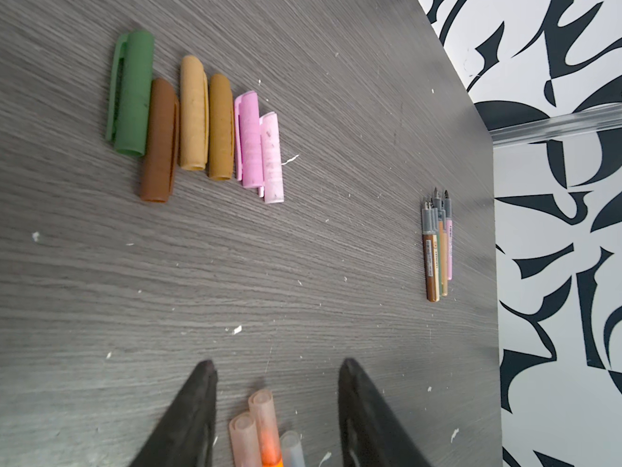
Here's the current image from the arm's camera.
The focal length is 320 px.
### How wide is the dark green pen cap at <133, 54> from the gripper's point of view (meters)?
0.018 meters

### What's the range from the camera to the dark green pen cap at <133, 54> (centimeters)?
15.3 centimeters

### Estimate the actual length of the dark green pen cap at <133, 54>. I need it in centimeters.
5.8 centimeters

